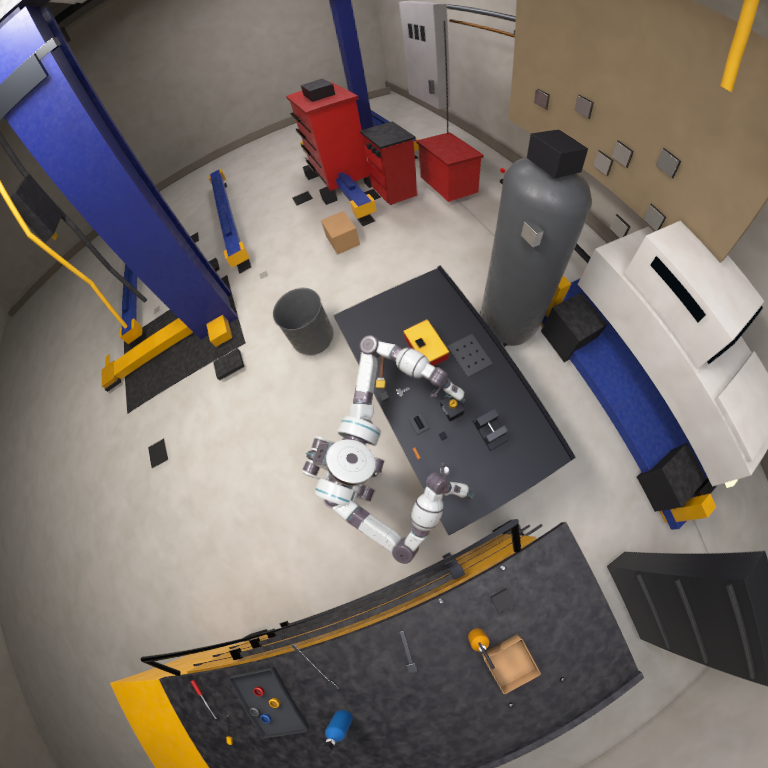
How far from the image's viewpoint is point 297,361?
338.9cm

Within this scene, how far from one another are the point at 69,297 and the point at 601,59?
8460 millimetres

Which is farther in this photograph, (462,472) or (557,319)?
(557,319)

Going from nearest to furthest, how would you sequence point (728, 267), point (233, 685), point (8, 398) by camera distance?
1. point (233, 685)
2. point (728, 267)
3. point (8, 398)

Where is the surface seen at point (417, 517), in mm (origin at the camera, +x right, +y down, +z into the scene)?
(158, 629, 1560)

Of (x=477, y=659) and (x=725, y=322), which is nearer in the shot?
(x=477, y=659)

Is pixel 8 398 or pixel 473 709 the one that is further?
pixel 8 398

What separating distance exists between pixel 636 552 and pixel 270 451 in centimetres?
333.8

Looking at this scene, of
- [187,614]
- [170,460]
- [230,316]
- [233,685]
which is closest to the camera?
[233,685]

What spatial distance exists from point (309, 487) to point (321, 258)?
2598 mm

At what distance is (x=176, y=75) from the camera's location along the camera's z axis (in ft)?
12.953

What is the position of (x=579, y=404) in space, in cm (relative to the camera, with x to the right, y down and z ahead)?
(180.2, 18.9, 287.1)

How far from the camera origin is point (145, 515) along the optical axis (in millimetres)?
2912

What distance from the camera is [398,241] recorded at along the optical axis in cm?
387.9

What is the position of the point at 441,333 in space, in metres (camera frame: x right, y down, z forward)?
(0.393, -0.345, 2.350)

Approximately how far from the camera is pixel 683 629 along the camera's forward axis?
1.312 meters

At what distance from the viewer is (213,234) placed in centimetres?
446.6

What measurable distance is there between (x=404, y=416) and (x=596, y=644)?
169.5 cm

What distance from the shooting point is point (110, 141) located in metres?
1.631

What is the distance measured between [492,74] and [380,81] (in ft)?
12.769

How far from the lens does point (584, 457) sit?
268.0cm

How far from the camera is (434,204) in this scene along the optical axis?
4096mm

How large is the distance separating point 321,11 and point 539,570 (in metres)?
8.841
